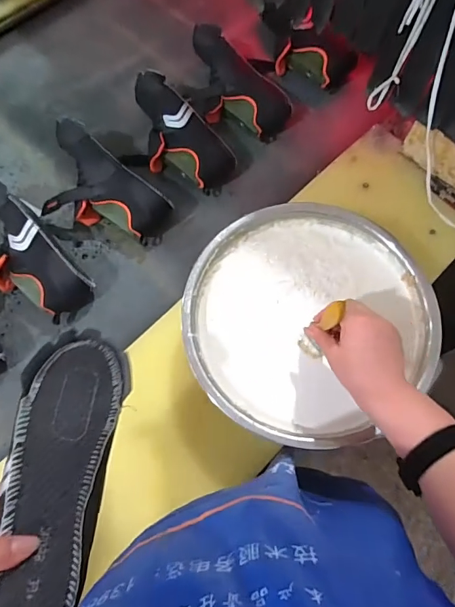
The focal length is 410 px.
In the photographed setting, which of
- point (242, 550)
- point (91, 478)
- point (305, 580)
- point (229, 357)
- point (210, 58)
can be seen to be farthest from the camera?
point (210, 58)

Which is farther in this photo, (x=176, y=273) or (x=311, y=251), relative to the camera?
(x=176, y=273)

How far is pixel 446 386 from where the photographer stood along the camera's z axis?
1291 mm

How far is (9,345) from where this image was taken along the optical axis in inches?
27.29

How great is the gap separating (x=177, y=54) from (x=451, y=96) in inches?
23.40

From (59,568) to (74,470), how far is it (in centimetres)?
7.3

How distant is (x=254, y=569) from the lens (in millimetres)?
236

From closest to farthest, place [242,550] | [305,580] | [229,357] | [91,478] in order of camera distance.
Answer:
[305,580], [242,550], [91,478], [229,357]

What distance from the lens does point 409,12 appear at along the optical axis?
0.566 meters

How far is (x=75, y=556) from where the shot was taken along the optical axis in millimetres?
334

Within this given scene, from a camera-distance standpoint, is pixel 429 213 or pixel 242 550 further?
pixel 429 213

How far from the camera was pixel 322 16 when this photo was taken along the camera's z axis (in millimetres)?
657

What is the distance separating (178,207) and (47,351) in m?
0.428

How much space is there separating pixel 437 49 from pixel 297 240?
320 mm

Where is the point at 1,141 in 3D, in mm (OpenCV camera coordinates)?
(-455, -326, 827)

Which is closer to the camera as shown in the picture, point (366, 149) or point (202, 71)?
point (366, 149)

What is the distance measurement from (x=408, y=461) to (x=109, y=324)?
0.496 meters

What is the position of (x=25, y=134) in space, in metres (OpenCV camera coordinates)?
(-0.413, -0.346, 0.836)

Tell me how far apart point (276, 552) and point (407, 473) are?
196 mm

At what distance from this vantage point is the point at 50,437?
366mm

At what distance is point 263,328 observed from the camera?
0.577 meters

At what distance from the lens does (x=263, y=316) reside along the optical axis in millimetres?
582

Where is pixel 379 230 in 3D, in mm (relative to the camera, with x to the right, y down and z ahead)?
(228, -110, 615)
